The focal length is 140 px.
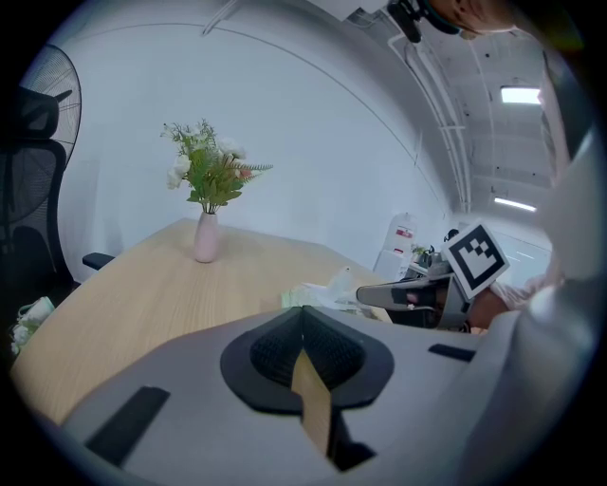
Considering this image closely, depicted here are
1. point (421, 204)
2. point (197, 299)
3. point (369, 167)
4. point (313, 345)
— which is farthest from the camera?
point (421, 204)

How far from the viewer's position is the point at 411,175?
1539 mm

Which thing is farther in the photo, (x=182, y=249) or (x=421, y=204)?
(x=421, y=204)

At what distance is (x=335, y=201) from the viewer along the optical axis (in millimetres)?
1092

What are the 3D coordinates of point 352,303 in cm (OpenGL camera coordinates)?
(7.5, -9.6, -20.0)

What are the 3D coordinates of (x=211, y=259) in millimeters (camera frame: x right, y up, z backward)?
(-235, -50, -329)

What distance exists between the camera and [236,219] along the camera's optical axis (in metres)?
0.80

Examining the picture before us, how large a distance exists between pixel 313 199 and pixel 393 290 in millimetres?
920

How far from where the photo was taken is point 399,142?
130.7cm

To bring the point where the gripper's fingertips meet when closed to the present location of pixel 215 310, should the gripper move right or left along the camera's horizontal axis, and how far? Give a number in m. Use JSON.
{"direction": "left", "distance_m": 0.147}

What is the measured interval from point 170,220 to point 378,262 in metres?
1.92

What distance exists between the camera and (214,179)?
0.27 meters

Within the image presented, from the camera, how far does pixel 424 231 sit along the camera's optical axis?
213.8cm

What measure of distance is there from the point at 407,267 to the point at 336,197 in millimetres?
1241

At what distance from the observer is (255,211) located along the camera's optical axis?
0.84 metres

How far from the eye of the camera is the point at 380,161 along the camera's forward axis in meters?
1.23

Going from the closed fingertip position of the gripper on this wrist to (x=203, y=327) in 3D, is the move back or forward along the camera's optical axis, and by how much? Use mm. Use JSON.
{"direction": "forward", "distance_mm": 46}

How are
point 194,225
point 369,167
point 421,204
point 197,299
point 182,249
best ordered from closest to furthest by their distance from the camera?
1. point 197,299
2. point 182,249
3. point 194,225
4. point 369,167
5. point 421,204

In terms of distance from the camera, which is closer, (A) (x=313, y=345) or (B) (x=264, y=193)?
(A) (x=313, y=345)

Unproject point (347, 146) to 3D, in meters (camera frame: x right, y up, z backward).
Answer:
(0.366, 0.761, -1.015)

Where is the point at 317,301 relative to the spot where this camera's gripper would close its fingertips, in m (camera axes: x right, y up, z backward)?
(0.013, -0.037, -0.089)

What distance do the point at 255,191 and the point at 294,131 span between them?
18.91 inches

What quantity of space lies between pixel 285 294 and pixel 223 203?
27.5 centimetres

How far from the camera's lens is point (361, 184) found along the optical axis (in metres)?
1.18

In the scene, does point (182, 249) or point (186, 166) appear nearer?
point (186, 166)

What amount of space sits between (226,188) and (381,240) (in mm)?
1652

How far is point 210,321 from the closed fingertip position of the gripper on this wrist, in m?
0.17
